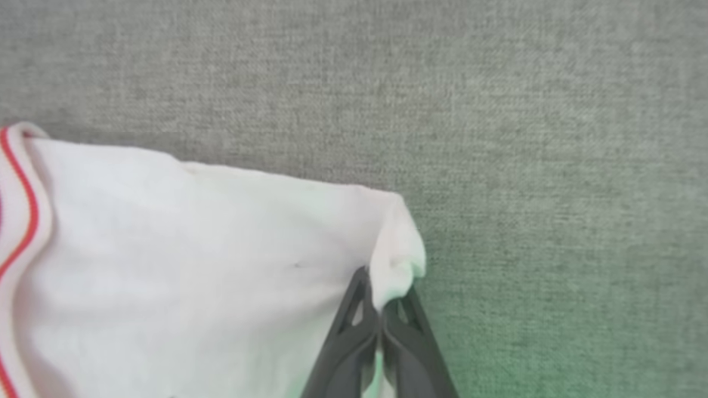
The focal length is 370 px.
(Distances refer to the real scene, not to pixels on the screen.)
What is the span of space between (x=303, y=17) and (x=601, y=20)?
76 millimetres

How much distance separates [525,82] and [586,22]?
0.02 meters

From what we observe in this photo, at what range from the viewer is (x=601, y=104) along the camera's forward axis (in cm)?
9.0

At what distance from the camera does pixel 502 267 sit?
0.301ft

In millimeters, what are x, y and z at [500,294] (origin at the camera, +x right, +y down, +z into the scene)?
(36, 24, 91)

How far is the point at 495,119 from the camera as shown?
94mm

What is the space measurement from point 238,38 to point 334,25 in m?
0.03

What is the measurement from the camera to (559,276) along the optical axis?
0.09 meters

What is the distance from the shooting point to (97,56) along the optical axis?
109mm

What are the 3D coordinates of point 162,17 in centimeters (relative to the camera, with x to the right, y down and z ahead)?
(-5.4, -5.1, 10.7)

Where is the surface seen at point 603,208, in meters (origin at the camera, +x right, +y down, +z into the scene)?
(0.061, 0.002, 0.089)

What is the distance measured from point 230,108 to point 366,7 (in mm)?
45

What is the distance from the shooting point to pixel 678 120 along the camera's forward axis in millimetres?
88

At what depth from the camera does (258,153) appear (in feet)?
0.34

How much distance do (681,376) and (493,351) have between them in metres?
0.05

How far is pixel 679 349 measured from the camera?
8.6cm

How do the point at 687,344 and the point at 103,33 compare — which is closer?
the point at 687,344

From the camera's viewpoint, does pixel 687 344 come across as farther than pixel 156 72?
No

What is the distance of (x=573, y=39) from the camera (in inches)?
3.62
